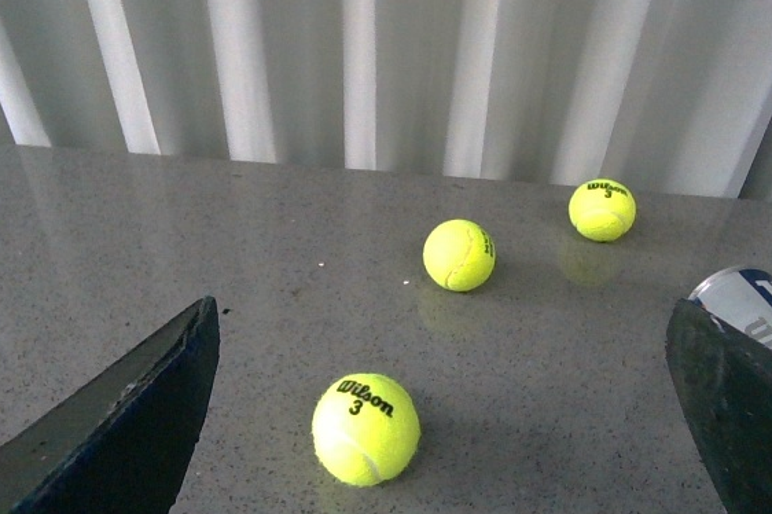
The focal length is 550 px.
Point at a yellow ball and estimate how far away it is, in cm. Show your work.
Position in the image: (600, 205)
Endpoints: (569, 210), (635, 210)
Size in the image = 635 - 569 = 66 px
True size ≈ 6.6 cm
Distance = focal length * true size / size in the image = 550 * 6.6 / 66 = 55.0 cm
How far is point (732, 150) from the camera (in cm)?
66.5
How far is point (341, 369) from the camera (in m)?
0.433
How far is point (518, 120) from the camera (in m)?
0.669
